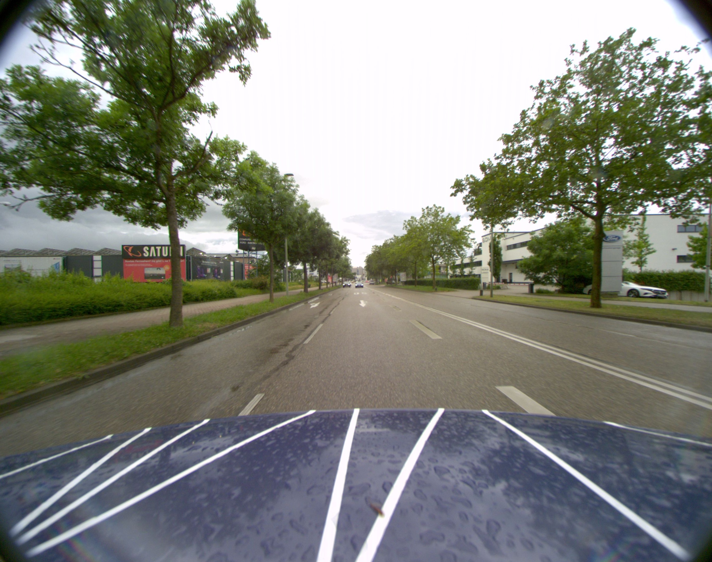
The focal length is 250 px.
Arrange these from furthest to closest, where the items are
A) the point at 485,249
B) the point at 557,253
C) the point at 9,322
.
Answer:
the point at 485,249 > the point at 557,253 > the point at 9,322

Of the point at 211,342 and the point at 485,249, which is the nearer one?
the point at 211,342

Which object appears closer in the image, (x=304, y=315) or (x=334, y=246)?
(x=304, y=315)

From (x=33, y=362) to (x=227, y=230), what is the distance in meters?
11.7

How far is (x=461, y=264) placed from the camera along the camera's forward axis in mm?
74101

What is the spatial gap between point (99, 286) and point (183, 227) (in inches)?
384

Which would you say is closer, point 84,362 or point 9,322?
point 84,362

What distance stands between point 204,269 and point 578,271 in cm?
4226

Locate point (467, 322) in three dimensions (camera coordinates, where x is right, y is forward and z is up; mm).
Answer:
(4131, 9408, -1440)

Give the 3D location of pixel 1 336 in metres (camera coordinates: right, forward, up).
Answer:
(-10.58, 7.43, -1.57)

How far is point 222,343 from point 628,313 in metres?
16.9

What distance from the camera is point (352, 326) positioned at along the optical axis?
9257 millimetres

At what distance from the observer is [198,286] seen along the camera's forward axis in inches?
785

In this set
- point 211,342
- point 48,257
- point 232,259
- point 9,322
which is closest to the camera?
point 211,342

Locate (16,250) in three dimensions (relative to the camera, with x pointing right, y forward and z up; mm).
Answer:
(-44639, 32720, 4283)

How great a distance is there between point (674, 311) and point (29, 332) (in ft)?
82.5

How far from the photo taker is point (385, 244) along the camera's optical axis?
66.3 m

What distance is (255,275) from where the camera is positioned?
37.7 m

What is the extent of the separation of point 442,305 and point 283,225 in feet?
36.3

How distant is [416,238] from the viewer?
33617mm

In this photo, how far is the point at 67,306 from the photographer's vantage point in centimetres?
977

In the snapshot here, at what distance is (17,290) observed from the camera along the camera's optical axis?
9407 mm

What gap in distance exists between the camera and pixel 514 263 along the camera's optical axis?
48246mm
